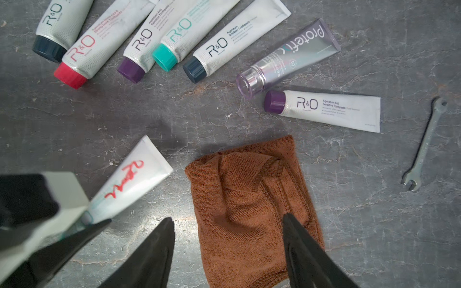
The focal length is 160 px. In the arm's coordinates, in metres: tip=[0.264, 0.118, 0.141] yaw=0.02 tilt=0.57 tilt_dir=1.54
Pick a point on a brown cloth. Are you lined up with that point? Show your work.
Brown cloth: at (248, 184)
Where the gripper would land: (225, 194)
Gap right in the picture ≈ 0.025 m
Gap up in the picture ≈ 0.014 m
Picture right, in the arm's axes = (cos(yaw), sin(yaw)) = (cos(0.02), sin(0.02)) = (1.000, 0.020)
Picture up, in the arm's axes = (-sin(yaw), cos(yaw)) = (-0.020, 1.000)
Move = gap right · picture right + gap up · picture up = 0.025 · (1.000, 0.020) + 0.014 · (-0.020, 1.000) = (0.025, 0.015) m
Goal = tip + move = (0.264, 0.118) + (0.025, 0.015) = (0.289, 0.133) m
Length of the move = √(0.025² + 0.015²) = 0.029 m
Lined up (within 0.02 m)? 0.029 ≥ 0.02, so no
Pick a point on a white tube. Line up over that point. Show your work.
White tube: at (264, 13)
Where the gripper would land: (225, 194)
Gap right in the picture ≈ 0.055 m
Gap up in the picture ≈ 0.235 m
Picture right, in the arm's axes = (cos(yaw), sin(yaw)) = (cos(0.02), sin(0.02)) = (1.000, 0.020)
Picture up, in the arm's axes = (-sin(yaw), cos(yaw)) = (-0.020, 1.000)
Move = gap right · picture right + gap up · picture up = 0.055 · (1.000, 0.020) + 0.235 · (-0.020, 1.000) = (0.050, 0.236) m
Goal = tip + move = (0.264, 0.118) + (0.050, 0.236) = (0.314, 0.354) m
Length of the move = √(0.050² + 0.236²) = 0.241 m
Lined up before the move (within 0.02 m)? 0.241 ≥ 0.02, so no
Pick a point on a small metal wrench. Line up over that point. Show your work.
Small metal wrench: at (412, 176)
Where the gripper would land: (225, 194)
Gap right in the picture ≈ 0.275 m
Gap up in the picture ≈ 0.018 m
Picture right, in the arm's axes = (cos(yaw), sin(yaw)) = (cos(0.02), sin(0.02)) = (1.000, 0.020)
Picture up, in the arm's axes = (-sin(yaw), cos(yaw)) = (-0.020, 1.000)
Move = gap right · picture right + gap up · picture up = 0.275 · (1.000, 0.020) + 0.018 · (-0.020, 1.000) = (0.275, 0.024) m
Goal = tip + move = (0.264, 0.118) + (0.275, 0.024) = (0.539, 0.142) m
Length of the move = √(0.275² + 0.024²) = 0.276 m
Lined up before the move (within 0.02 m)? 0.276 ≥ 0.02, so no
